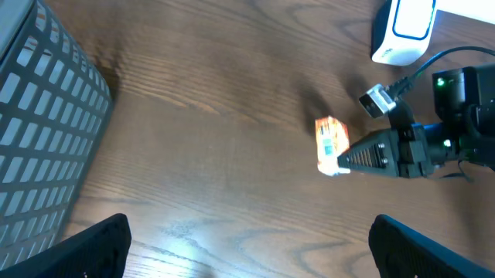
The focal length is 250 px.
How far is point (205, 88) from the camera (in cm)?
47.3
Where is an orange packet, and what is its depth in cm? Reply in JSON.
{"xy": [332, 134], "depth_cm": 35.7}
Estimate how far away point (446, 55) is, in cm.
54.2
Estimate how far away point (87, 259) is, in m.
0.072
